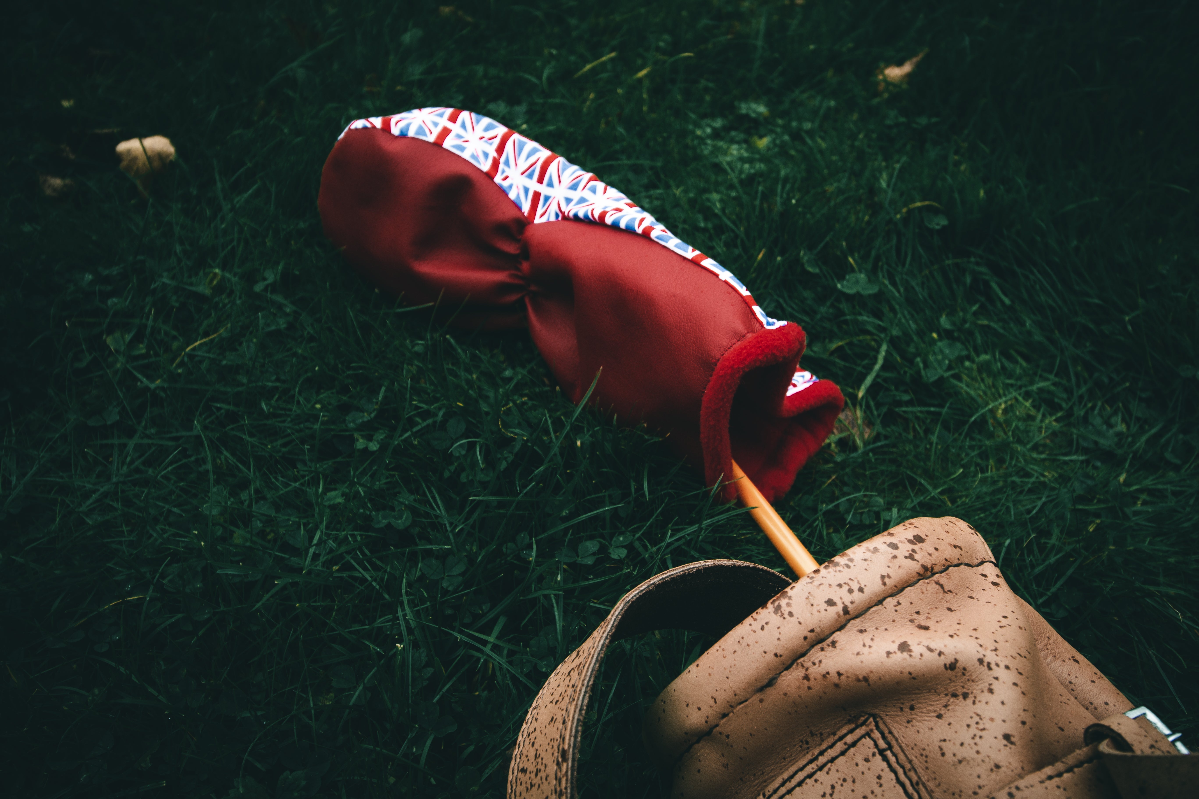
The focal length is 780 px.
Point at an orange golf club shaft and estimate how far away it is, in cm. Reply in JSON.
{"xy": [774, 525], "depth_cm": 40.7}
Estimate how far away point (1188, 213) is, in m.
0.552
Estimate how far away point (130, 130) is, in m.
0.570
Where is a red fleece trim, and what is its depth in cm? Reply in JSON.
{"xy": [764, 413], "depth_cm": 43.1}
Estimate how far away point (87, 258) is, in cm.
51.7
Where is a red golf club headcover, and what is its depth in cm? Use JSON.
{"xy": [578, 288], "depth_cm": 43.4}
